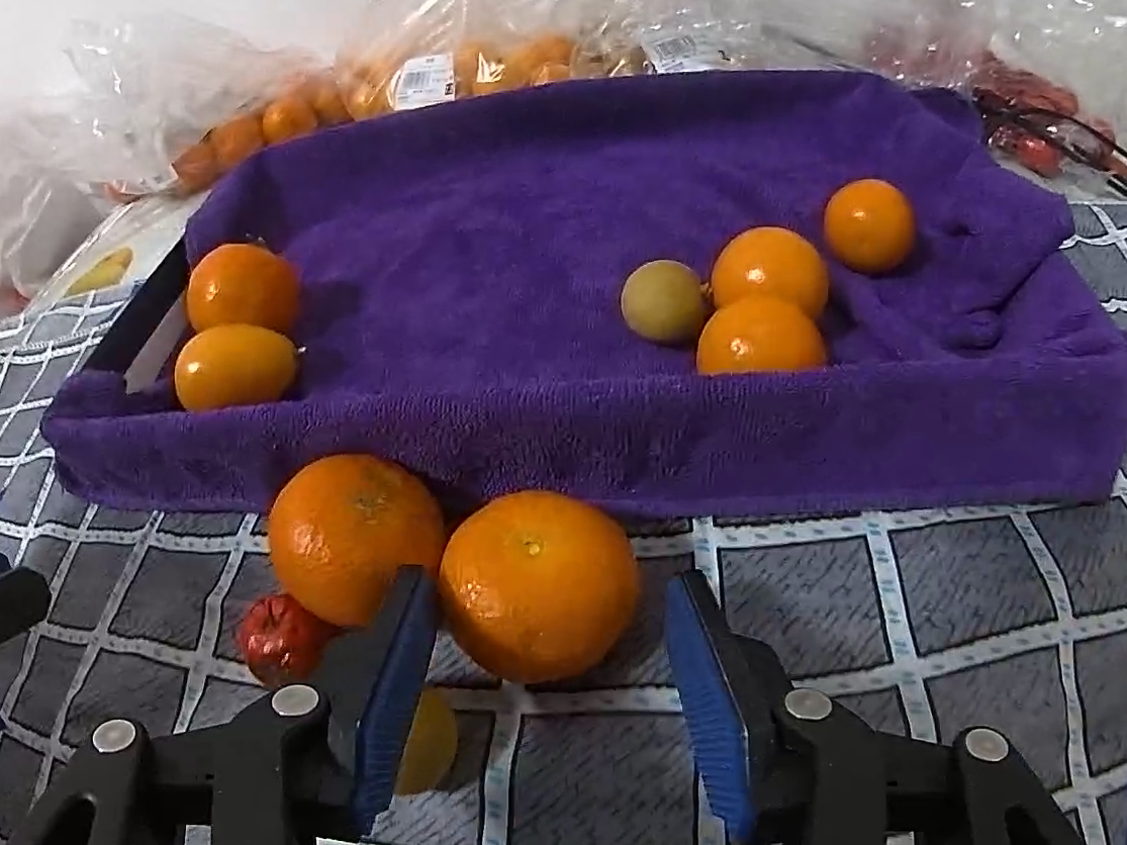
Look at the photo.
If a loop walks image rows from top to bottom, which of the yellow-green fruit at [663, 295] or the large orange at [348, 520] does it hit first?
the yellow-green fruit
If the two objects switched spots, which would shift right in the camera's view, the yellow-green fruit at [663, 295] or the large orange at [348, 520]?
the large orange
Which way, right or left, would the large orange at [348, 520] travel in the picture if someone kicked it straight at the yellow-green fruit at [663, 295]?
right
